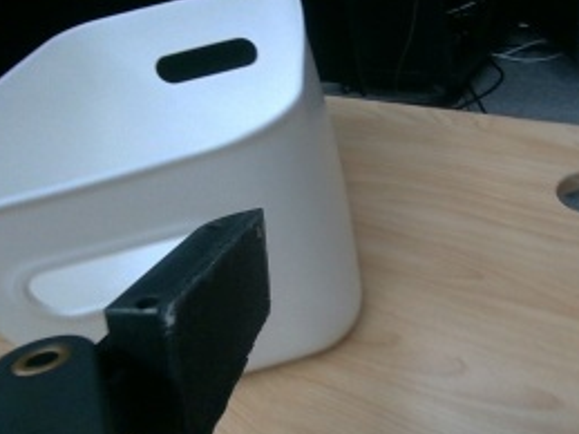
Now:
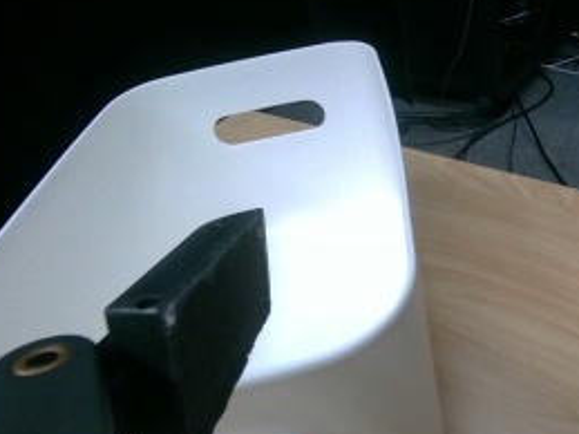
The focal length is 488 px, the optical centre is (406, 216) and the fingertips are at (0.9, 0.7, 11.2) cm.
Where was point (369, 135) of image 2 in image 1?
[293, 64]
